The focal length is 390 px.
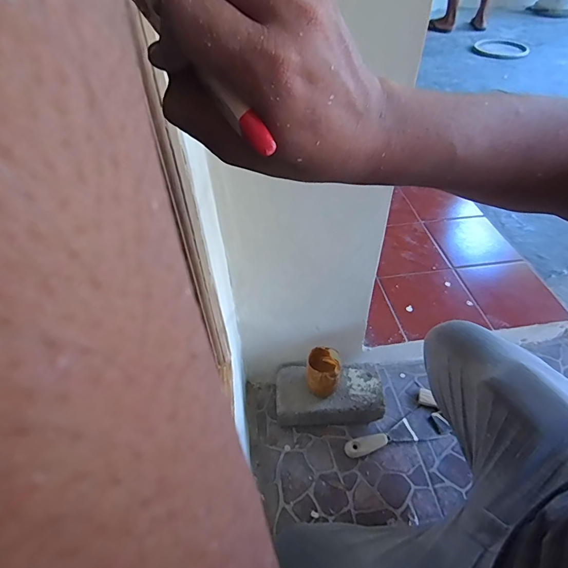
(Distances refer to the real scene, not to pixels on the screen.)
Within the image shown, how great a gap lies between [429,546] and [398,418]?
338mm

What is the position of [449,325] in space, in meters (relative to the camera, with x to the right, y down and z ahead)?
(0.286, 0.072, 0.667)

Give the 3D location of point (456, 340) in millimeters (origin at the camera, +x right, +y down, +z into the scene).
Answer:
(281, 91, 626)

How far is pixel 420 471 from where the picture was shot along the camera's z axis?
0.696 metres

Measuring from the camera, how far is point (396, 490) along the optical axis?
2.215ft

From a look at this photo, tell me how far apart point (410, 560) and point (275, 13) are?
1.708 feet

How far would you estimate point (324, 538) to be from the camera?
1.639 ft

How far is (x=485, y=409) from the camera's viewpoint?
52.5 cm

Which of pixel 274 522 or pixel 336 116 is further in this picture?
pixel 274 522

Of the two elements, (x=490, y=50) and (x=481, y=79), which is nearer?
(x=481, y=79)

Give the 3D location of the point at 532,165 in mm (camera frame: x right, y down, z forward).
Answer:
(154, -73, 239)

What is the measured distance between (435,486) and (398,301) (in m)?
0.392

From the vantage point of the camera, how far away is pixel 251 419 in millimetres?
768

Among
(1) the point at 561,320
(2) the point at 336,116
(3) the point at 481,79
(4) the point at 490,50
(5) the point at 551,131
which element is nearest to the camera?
(2) the point at 336,116

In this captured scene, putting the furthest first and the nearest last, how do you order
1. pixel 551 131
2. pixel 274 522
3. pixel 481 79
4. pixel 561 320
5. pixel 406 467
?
pixel 481 79
pixel 561 320
pixel 406 467
pixel 274 522
pixel 551 131

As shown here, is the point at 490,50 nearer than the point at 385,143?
No

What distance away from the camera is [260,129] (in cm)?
16.0

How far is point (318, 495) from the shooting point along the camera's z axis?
672mm

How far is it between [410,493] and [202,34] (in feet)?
2.436

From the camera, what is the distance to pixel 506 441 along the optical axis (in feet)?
1.564

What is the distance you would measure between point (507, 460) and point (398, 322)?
42.4cm

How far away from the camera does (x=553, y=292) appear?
92.6cm

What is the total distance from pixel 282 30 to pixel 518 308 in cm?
95.5
